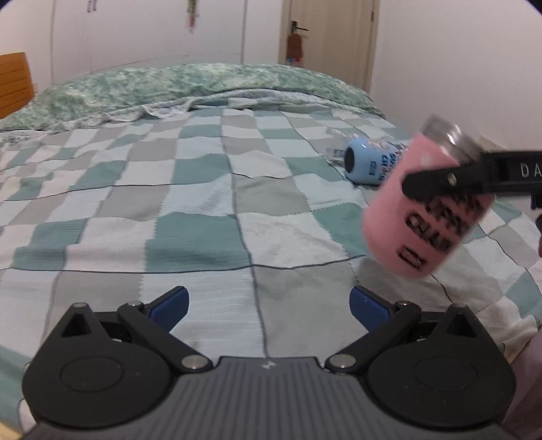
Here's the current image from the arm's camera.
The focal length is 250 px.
larger camera distance point (x=341, y=171) or point (x=391, y=337) = point (x=341, y=171)
distance between point (x=341, y=171) and point (x=274, y=200) (inches) = 6.9
point (x=355, y=222) / point (x=241, y=204) distance (inches) = 5.7
point (x=355, y=222) depth value (inches) = 11.9
viewer distance to point (x=241, y=204) (inches) = 12.7
depth diff point (x=198, y=202) - point (x=369, y=310) (inches) = 8.0
